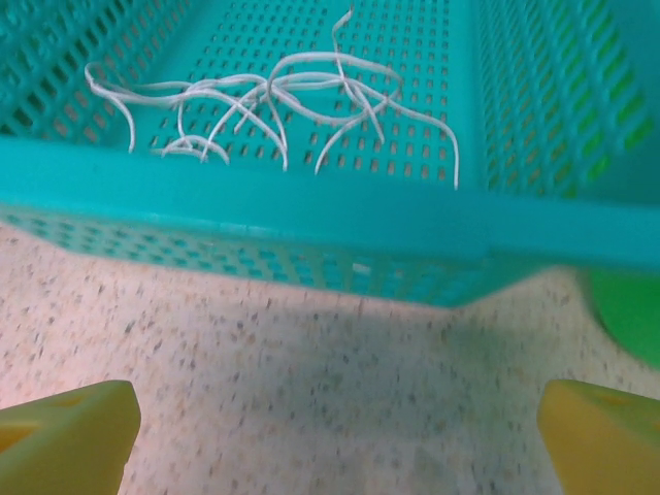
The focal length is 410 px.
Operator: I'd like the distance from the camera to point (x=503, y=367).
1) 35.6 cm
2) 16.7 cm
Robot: 2
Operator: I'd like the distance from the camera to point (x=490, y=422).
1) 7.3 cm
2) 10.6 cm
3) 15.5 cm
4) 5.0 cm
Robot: 3
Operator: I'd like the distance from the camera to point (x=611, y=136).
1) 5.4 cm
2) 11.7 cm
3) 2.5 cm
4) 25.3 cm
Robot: 2
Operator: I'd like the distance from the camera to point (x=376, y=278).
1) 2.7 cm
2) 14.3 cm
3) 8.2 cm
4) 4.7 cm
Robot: 2
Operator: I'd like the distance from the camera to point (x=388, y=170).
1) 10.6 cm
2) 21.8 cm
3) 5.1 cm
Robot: 2
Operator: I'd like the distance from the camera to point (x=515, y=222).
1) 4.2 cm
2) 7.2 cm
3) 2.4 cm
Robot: 2
